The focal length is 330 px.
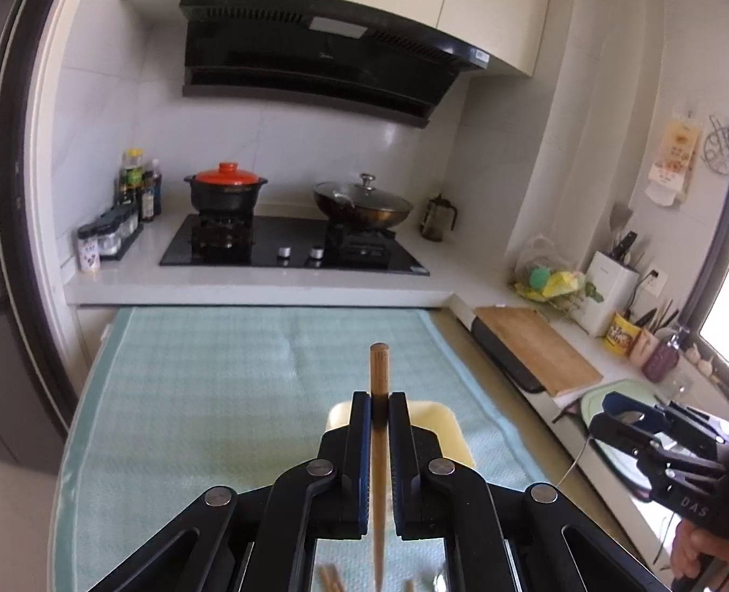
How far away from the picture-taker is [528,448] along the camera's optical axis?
1.693 feet

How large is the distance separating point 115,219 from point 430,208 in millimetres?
1122

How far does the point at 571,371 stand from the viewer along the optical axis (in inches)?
24.45

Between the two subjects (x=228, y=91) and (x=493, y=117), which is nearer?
(x=228, y=91)

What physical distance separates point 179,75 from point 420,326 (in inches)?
45.35

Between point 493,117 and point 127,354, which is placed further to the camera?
point 493,117

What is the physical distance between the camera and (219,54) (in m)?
0.728

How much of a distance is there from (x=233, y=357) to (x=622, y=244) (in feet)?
3.548

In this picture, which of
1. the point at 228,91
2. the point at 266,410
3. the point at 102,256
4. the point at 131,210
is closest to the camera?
the point at 266,410

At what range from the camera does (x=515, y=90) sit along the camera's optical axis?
0.906m

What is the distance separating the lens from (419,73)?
91.5cm

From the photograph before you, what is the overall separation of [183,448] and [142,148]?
1.049m

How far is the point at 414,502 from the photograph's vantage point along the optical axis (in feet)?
0.207

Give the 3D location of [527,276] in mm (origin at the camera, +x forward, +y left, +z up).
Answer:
(969, -521, 67)

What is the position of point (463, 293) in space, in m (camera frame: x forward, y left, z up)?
(0.905, -0.277, 0.009)

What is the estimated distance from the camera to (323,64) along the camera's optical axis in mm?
850

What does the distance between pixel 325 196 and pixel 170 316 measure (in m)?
0.530

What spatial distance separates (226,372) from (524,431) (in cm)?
57.5

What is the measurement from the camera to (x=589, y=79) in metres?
0.740

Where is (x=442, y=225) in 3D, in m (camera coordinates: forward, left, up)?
(1.294, -0.313, 0.287)

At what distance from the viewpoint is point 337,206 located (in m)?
0.909

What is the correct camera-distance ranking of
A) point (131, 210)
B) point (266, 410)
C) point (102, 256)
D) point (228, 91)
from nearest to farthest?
point (266, 410)
point (102, 256)
point (131, 210)
point (228, 91)

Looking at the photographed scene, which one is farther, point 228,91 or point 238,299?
point 228,91
